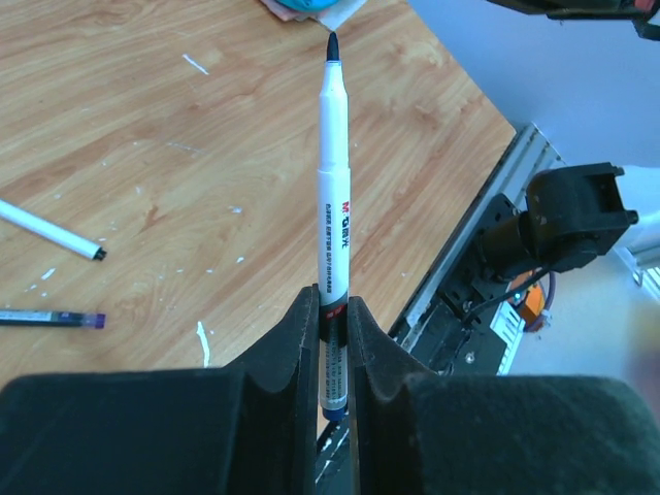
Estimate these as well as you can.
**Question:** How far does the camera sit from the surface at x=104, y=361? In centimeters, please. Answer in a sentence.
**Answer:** I'd estimate 25 cm.

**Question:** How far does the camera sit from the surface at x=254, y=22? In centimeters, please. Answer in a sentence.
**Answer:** I'd estimate 42 cm.

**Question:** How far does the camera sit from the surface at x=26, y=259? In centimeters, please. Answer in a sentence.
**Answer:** I'd estimate 25 cm.

